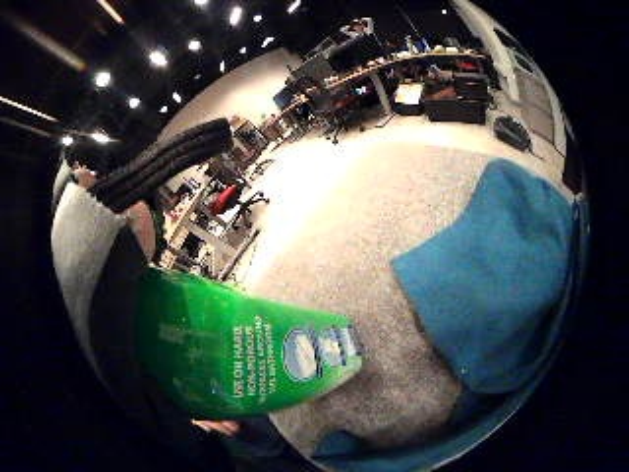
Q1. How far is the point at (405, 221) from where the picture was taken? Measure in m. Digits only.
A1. 0.15

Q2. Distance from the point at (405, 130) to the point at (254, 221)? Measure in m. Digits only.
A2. 2.07

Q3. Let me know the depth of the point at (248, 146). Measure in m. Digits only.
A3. 4.07

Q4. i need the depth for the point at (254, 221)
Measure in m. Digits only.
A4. 1.85

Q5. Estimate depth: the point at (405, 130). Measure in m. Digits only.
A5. 1.22

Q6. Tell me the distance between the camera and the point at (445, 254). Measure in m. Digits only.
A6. 0.10

